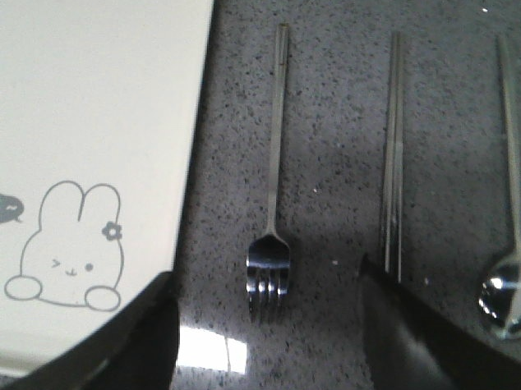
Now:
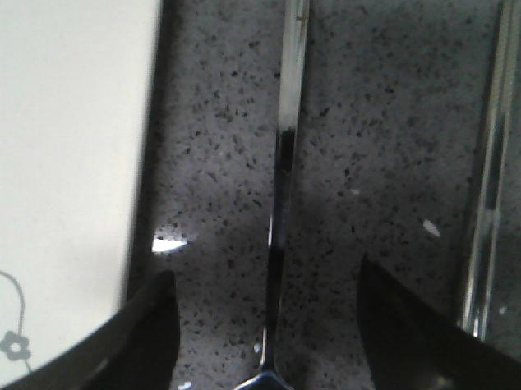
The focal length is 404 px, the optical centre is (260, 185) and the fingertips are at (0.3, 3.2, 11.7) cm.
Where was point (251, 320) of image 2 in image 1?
[259, 215]
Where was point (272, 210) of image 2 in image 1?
[270, 147]
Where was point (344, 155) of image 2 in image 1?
[311, 116]
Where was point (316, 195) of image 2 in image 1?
[296, 139]
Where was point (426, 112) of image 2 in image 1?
[356, 92]
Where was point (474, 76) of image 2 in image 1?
[382, 72]
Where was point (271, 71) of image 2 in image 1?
[268, 71]
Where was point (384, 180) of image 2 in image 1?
[335, 130]
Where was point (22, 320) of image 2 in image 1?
[118, 215]
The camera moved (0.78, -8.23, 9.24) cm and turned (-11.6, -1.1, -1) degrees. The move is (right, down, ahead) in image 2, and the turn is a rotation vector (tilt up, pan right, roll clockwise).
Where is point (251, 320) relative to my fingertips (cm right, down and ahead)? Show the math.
In image 1: (259, 215)
Lens distortion: small
With the camera's turn undone = (259, 215) rotated by (11.6, 1.1, 1) degrees = (267, 133)
Parallax in y = 133 − 320 = -187 px
Pixels from centre = 133 − 185 = -52 px
Depth = (focal length × move down − pixels from centre × move ahead) ÷ parallax = (404 × (-8.23) − (-52) × 9.24) ÷ (-187) = (-3324.92 − (-480.48)) ÷ (-187) = -2844.44 ÷ (-187) = 15.2 cm
Right of the camera = (x − centre x) × depth ÷ focal length = (251 − 260) × 15.2 ÷ 404 = -0.3 cm
Down from the camera = (y − centre y) × depth ÷ focal length = (320 − 185) × 15.2 ÷ 404 = 5.1 cm
From the fingertips = (right, down, depth) − fingertips = (-0.3, 5.1, 15.2) − (0.3, 3.2, 11.7) = (-0.6, 1.9, 3.5) cm
Between the fingers? no
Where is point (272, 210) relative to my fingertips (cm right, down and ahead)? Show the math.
In image 1: (270, 147)
Lens distortion: small
With the camera's turn undone = (270, 147) rotated by (11.6, 1.1, 1) degrees = (280, 62)
Parallax in y = 62 − 210 = -148 px
Pixels from centre = 62 − 185 = -123 px
Depth = (focal length × move down − pixels from centre × move ahead) ÷ parallax = (404 × (-8.23) − (-123) × 9.24) ÷ (-148) = (-3324.92 − (-1136.52)) ÷ (-148) = -2188.4 ÷ (-148) = 14.8 cm
Right of the camera = (x − centre x) × depth ÷ focal length = (272 − 260) × 14.8 ÷ 404 = 0.4 cm
Down from the camera = (y − centre y) × depth ÷ focal length = (210 − 185) × 14.8 ÷ 404 = 0.9 cm
From the fingertips = (right, down, depth) − fingertips = (0.4, 0.9, 14.8) − (0.3, 3.2, 11.7) = (0.1, -2.3, 3.1) cm
Between the fingers? no
